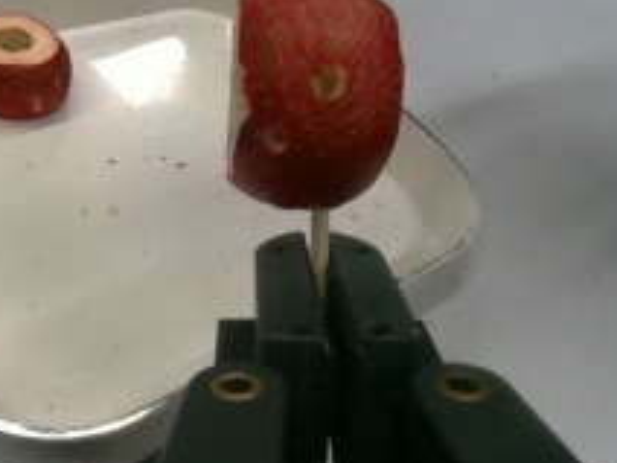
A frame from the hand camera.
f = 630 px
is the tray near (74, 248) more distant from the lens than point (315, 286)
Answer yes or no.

yes

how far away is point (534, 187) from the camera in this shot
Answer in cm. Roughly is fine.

23 centimeters

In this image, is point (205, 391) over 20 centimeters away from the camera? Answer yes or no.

no

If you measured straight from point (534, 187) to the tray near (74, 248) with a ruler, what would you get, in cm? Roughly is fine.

16 centimeters

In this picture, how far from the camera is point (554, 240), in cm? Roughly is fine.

21 centimeters

